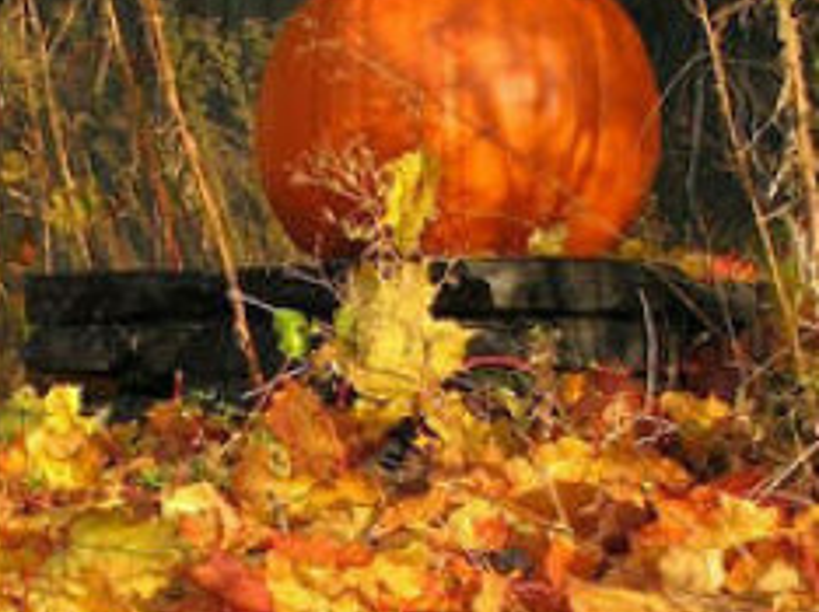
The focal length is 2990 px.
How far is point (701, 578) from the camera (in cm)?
156.5
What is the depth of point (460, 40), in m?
2.332
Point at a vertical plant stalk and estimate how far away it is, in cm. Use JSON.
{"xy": [194, 152], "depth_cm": 209.1}
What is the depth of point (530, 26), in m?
2.347
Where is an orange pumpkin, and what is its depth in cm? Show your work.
Pixel: (460, 103)
Edges: (260, 99), (656, 110)
Size in pixels = sqrt((656 - 260)^2 + (110 - 99)^2) = 396 px
Physical size ≈ 31.3 cm
Depth = focal length * physical size / size in pixels = 2990 * 31.3 / 396 = 236.3 cm
